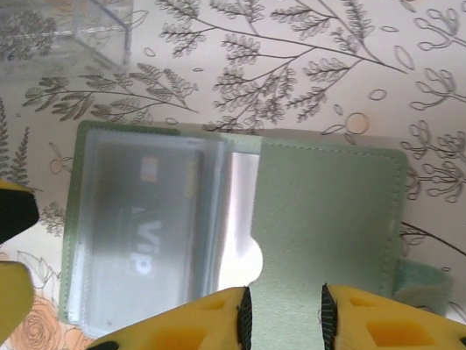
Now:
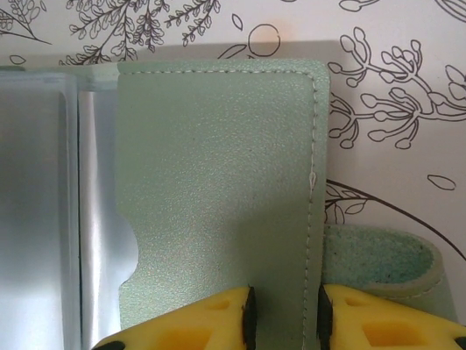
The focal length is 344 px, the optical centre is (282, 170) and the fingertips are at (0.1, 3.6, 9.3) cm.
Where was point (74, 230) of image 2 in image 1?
[213, 245]
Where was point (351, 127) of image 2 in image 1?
[416, 185]
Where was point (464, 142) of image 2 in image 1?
out of view
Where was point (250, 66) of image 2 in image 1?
[355, 149]
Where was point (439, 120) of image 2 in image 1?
out of view
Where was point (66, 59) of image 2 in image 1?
[208, 123]
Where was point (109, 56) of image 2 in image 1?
[242, 124]
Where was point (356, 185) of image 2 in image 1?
[417, 225]
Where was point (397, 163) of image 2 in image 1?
[446, 211]
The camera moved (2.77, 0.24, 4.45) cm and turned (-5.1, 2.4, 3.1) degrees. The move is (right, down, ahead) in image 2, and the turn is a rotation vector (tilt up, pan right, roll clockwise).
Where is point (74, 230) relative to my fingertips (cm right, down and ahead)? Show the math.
Same point in image 1: (213, 245)
Lens distortion: small
Corrected for the turn = (213, 245) rotated by (5.1, -2.4, -3.1) degrees = (202, 218)
Parallax in x = 202 - 74 = 128 px
Pixels from centre = 202 - 282 = -80 px
Depth = (focal length * move right - pixels from centre * move ahead) / parallax = (344 * 2.77 - (-80) * 4.45) / 128 = (952.88 - (-356)) / 128 = 1308.88 / 128 = 10.2 cm
Right of the camera = (x - centre x) * depth / focal length = (74 - 282) * 10.2 / 344 = -6.2 cm
Down from the camera = (y - centre y) * depth / focal length = (230 - 170) * 10.2 / 344 = 1.8 cm
From the fingertips = (right, down, depth) - fingertips = (-6.2, 1.8, 10.2) - (0.1, 3.6, 9.3) = (-6.3, -1.8, 0.9) cm
Between the fingers? no
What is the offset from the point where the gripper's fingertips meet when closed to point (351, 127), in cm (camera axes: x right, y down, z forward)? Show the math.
Same point in image 1: (416, 185)
Lens distortion: small
Corrected for the turn = (416, 185) rotated by (5.1, -2.4, -3.1) degrees = (400, 148)
Parallax in x = 400 - 351 = 49 px
Pixels from centre = 400 - 282 = 118 px
Depth = (focal length * move right - pixels from centre * move ahead) / parallax = (344 * 2.77 - 118 * 4.45) / 49 = (952.88 - 525.1) / 49 = 427.78 / 49 = 8.7 cm
Right of the camera = (x - centre x) * depth / focal length = (351 - 282) * 8.7 / 344 = 1.7 cm
Down from the camera = (y - centre y) * depth / focal length = (127 - 170) * 8.7 / 344 = -1.1 cm
From the fingertips = (right, down, depth) - fingertips = (1.7, -1.1, 8.7) - (0.1, 3.6, 9.3) = (1.6, -4.7, -0.6) cm
Between the fingers? no
